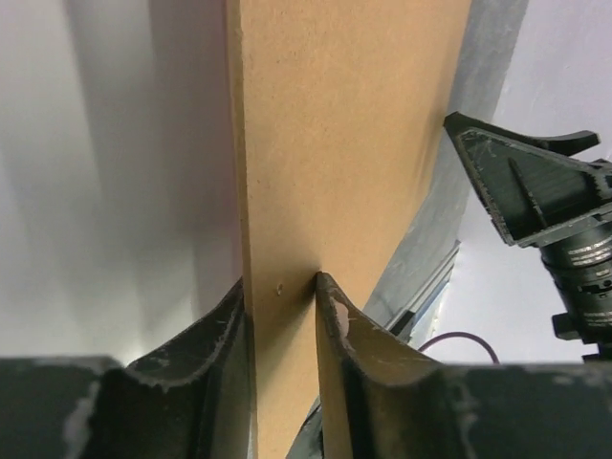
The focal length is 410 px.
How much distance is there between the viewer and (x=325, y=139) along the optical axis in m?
0.125

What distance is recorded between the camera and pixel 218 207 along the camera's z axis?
6.06 inches

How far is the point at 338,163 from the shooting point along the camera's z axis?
0.463 feet

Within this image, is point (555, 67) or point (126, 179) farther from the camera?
point (555, 67)

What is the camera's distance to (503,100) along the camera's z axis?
560mm

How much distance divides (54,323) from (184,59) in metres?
0.084

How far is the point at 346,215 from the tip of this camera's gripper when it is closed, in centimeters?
3.7

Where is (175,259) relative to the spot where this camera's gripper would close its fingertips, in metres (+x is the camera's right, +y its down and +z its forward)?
(-0.039, -0.009, -0.005)

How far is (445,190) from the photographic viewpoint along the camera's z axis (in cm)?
45.6

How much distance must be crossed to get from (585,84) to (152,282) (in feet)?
1.877

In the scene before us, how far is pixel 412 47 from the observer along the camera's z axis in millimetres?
190

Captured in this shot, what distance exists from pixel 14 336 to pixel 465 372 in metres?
0.114

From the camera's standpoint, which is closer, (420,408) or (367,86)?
(420,408)

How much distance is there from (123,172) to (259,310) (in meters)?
0.055

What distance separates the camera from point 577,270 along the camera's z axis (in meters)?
0.310

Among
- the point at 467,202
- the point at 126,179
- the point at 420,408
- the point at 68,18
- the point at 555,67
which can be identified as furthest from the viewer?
the point at 467,202

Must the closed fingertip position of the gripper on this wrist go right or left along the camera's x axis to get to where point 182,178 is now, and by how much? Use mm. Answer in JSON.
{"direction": "left", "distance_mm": 33}

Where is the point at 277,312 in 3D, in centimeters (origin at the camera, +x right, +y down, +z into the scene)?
(-0.9, 2.5, 12.4)

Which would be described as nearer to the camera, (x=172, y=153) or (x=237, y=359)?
(x=237, y=359)

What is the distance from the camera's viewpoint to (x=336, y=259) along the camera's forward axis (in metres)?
0.165

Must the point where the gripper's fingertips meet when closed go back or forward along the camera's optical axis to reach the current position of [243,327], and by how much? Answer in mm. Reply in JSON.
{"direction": "back", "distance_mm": 46}

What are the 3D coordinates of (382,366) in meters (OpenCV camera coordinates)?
(0.013, 0.023, 0.071)

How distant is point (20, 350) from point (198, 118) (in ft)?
0.274

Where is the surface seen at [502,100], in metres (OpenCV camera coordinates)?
(0.263, -0.173, 0.563)

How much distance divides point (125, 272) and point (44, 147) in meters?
0.047

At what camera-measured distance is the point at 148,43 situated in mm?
108

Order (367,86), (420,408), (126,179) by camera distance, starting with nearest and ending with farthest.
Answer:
(420,408), (126,179), (367,86)
